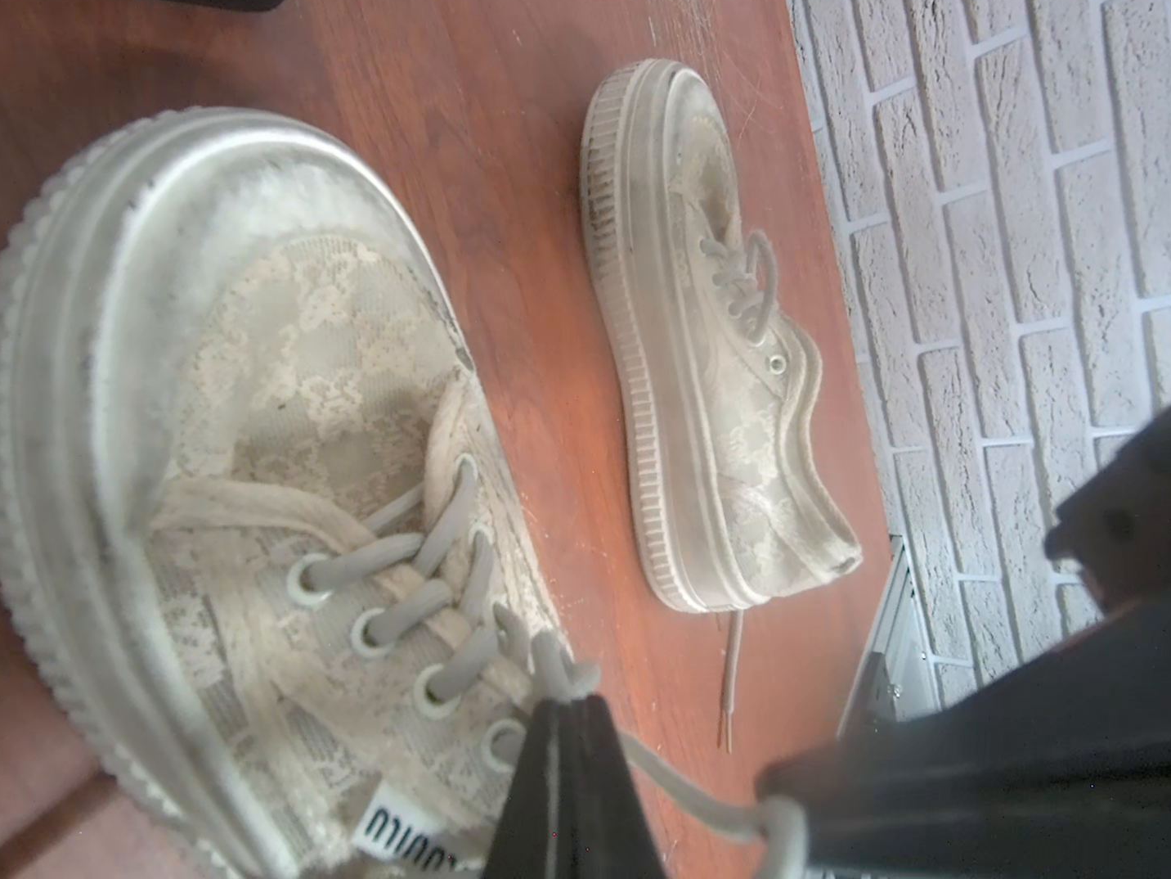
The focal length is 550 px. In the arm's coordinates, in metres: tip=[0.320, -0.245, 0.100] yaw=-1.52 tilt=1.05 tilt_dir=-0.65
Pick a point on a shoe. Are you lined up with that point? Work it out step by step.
Shoe: pixel (741, 525)
Where the gripper would land if lowered vertically: (502, 698)
Error right in the picture ≈ 0.149 m
Error up in the picture ≈ 0.037 m
Picture right, in the arm's axes = (cos(yaw), sin(yaw)) = (cos(-1.52), sin(-1.52)) = (0.051, -0.999)
Picture up, in the arm's axes = (-sin(yaw), cos(yaw)) = (0.999, 0.051)
Move = error right × picture right + error up × picture up = 0.149 × (0.051, -0.999) + 0.037 × (0.999, 0.051) = (0.045, -0.147) m
Goal = tip + move = (0.320, -0.245) + (0.045, -0.147) = (0.365, -0.392) m
Distance to move = √(0.045² + (-0.147)²) = 0.154 m
Lined up (within 0.02 m)? 0.154 ≥ 0.02, so no
